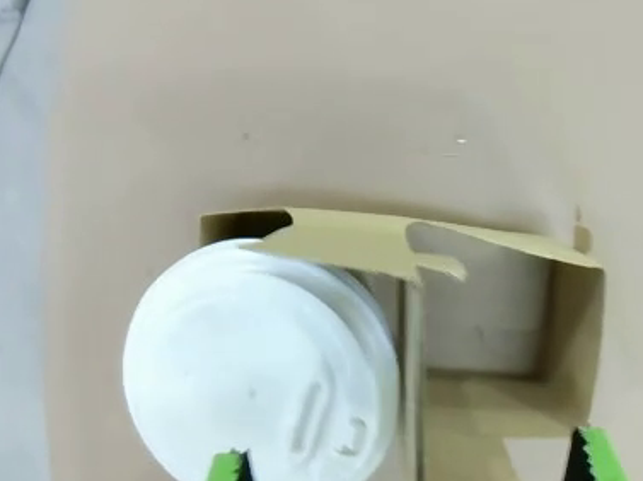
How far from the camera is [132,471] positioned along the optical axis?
35.2 centimetres

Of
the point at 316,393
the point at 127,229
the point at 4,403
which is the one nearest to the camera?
the point at 316,393

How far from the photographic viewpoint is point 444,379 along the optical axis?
356 mm

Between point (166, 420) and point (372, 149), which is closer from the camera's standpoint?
point (166, 420)

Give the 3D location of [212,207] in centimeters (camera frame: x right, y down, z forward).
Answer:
(-6.4, -2.0, 35.7)

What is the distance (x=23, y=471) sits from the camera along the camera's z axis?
44.04 inches

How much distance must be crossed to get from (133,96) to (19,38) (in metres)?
0.972

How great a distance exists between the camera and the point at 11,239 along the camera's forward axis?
3.670 feet

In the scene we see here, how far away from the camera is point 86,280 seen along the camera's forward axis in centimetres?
35.3

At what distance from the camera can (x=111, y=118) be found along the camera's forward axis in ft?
1.169

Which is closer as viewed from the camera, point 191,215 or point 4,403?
point 191,215

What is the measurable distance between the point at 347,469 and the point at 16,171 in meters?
1.103

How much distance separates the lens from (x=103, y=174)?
0.355m

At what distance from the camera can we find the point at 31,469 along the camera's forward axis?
1.119 m

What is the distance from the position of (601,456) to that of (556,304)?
25.3 cm

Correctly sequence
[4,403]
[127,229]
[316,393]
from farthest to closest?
[4,403]
[127,229]
[316,393]

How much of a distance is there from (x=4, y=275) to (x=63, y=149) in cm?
90.7

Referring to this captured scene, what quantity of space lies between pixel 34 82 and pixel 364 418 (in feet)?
3.714

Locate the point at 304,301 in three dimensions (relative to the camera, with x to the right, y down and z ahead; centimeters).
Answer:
(-0.6, 2.2, 22.6)

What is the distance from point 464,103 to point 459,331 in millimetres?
139

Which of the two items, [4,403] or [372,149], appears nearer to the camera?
[372,149]

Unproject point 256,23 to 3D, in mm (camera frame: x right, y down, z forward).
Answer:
(-40, -133, 361)

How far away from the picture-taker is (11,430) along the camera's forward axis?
112.0 cm
